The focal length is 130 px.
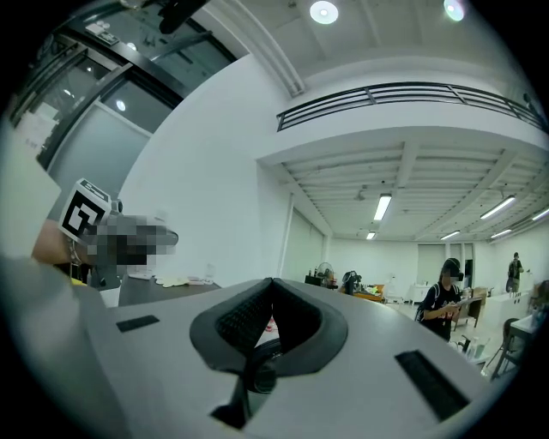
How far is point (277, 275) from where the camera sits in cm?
221.8

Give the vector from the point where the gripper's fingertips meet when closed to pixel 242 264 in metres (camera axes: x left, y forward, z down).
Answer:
(0.401, 1.474, 0.562)

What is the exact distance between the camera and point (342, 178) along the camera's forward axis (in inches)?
84.13

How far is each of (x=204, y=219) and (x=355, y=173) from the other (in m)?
2.30

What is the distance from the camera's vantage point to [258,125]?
180.0cm

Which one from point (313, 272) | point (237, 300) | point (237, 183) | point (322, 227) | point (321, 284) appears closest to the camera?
point (237, 300)

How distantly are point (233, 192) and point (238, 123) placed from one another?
960 millimetres

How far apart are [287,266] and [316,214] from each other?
5.914 feet

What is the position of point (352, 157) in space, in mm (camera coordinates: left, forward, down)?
(-1145, 1617, -864)

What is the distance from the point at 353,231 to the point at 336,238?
970mm

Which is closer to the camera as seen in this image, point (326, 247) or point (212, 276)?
point (212, 276)

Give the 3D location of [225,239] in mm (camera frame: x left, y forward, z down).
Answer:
(549, 1387, 257)

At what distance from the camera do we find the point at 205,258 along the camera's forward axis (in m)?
1.18

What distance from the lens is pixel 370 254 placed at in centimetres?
449.0

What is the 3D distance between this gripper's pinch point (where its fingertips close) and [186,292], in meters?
0.71

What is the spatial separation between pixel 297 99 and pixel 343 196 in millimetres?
2569

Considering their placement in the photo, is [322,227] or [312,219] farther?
[322,227]

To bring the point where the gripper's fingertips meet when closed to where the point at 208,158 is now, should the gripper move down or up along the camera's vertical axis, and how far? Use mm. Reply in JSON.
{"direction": "up", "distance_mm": 661}

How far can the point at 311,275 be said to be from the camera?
309.3 centimetres

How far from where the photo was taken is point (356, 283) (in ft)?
14.08

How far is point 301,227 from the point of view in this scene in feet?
11.49

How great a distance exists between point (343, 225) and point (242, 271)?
13.186ft

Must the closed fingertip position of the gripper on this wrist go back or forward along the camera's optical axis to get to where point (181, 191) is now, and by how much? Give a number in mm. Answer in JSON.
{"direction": "forward", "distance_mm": 894}

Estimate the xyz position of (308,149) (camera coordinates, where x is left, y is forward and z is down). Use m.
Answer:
(-0.412, 1.431, -0.809)

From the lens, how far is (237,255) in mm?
1515

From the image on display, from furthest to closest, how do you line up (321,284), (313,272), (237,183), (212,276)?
1. (313,272)
2. (321,284)
3. (237,183)
4. (212,276)

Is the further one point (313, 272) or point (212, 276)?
point (313, 272)
